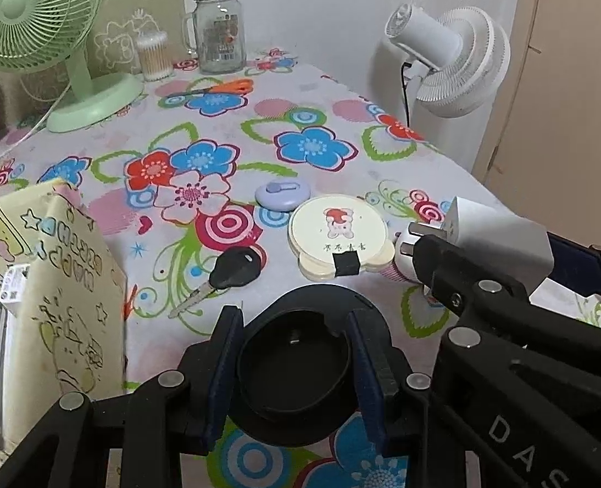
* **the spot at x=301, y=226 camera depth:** 0.251 m
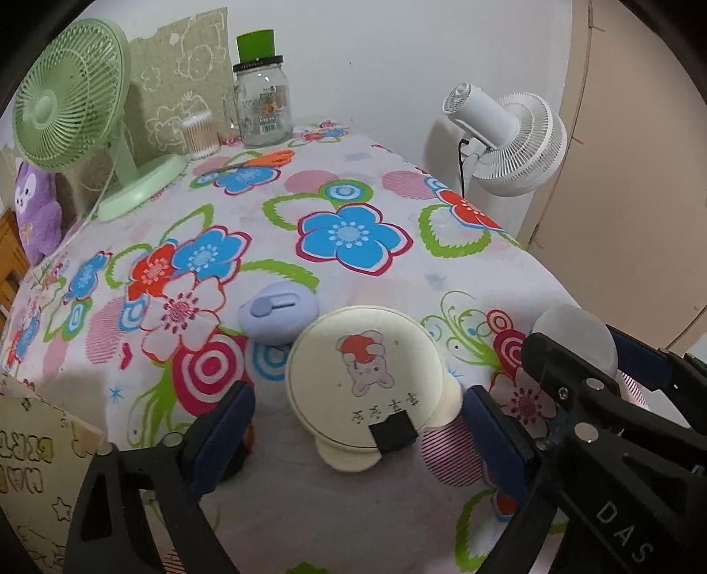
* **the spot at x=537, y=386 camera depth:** 0.119 m
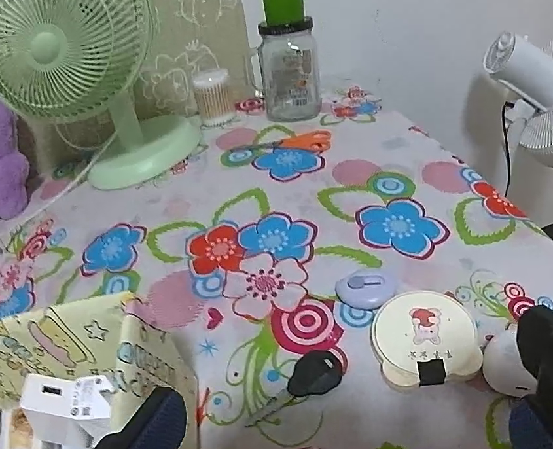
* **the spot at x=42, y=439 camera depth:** 0.211 m
